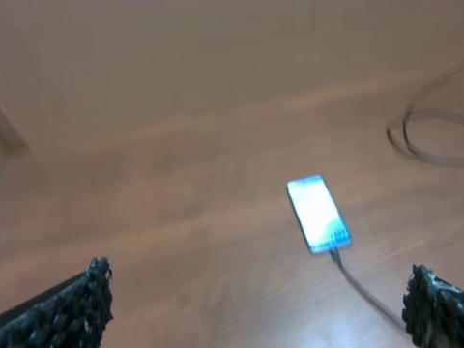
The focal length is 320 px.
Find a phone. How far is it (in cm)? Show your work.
Position in the image: (322, 222)
Edge pixels: (298, 221), (335, 206)
Apparent size = √((335 − 298)² + (221 − 206)²) = 40 px
Physical size ≈ 7.6 cm
Distance = focal length × physical size / apparent size = 320 × 7.6 / 40 = 60.8 cm
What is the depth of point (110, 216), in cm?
65.3
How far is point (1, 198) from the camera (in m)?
0.735
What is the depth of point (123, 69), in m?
0.774
